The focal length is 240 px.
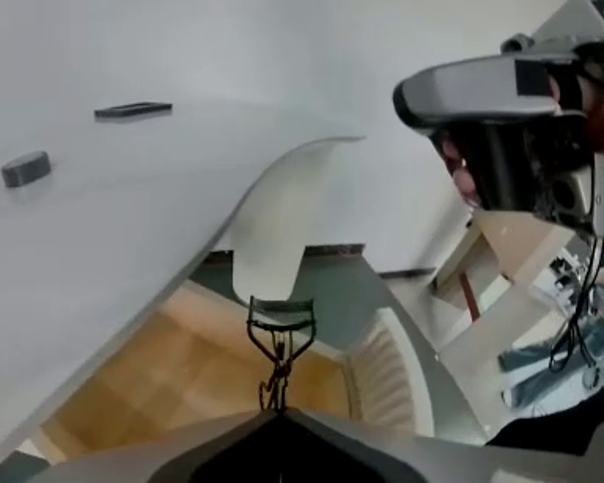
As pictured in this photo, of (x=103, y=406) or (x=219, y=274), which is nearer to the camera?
(x=103, y=406)

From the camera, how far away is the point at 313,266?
4.563 ft

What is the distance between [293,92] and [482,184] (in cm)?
94.2

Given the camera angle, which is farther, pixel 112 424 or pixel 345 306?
pixel 345 306

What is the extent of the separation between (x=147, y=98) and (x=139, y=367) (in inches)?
34.33

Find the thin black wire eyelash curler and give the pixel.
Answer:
(280,337)

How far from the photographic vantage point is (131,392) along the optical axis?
0.749 ft

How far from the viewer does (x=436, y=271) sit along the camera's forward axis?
2047mm

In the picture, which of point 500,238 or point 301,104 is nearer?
point 301,104

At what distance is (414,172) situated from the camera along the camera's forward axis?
1318mm

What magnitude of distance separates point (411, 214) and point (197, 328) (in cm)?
151.6

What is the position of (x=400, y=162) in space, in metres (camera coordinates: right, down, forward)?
(0.523, -0.433, 1.253)

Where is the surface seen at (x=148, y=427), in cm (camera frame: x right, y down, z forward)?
(-19.4, 22.5, 20.2)

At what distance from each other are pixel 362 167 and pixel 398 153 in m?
0.219

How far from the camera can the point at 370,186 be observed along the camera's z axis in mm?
1286

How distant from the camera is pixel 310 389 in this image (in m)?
0.274

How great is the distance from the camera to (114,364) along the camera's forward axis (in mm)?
249

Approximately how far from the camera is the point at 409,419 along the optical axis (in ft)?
0.441
